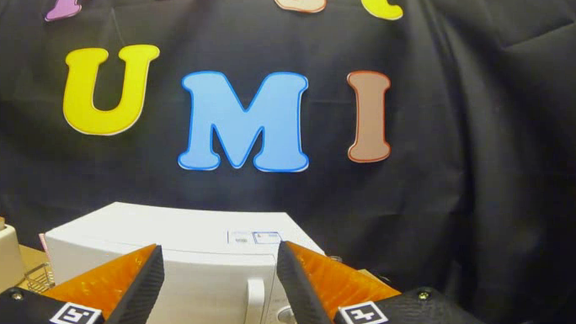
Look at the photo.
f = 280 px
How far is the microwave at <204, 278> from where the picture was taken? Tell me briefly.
Around 318 millimeters.
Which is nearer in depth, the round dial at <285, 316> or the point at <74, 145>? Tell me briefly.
The round dial at <285, 316>, by the look of it.
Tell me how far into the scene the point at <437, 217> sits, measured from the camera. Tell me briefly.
The camera is 775 millimeters from the point at <437, 217>.
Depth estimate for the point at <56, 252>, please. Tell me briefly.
About 261 millimeters.
